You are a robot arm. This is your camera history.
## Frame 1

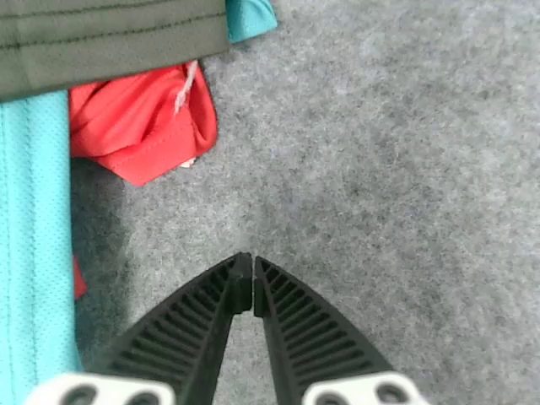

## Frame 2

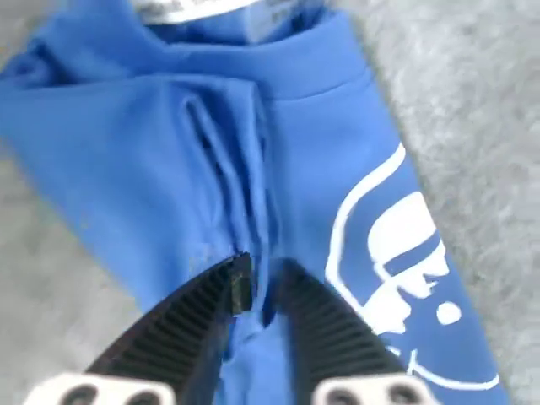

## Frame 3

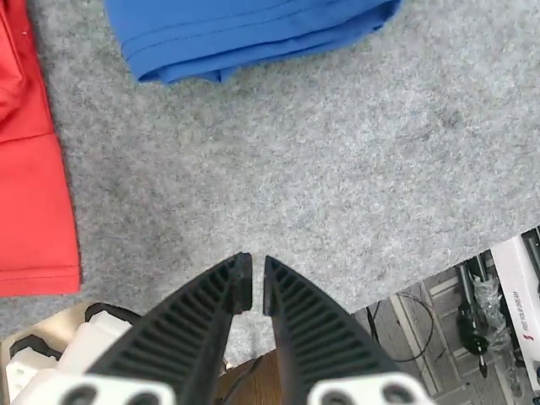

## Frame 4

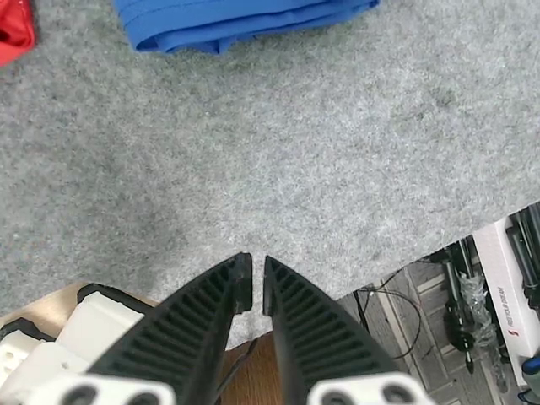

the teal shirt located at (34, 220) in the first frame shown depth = 0.151 m
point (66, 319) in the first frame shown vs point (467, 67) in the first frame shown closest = Point (66, 319) in the first frame shown
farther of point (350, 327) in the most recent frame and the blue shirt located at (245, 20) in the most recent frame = The blue shirt located at (245, 20) in the most recent frame
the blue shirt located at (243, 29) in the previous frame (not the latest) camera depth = 0.190 m
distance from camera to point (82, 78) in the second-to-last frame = 0.214 m
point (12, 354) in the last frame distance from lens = 0.235 m
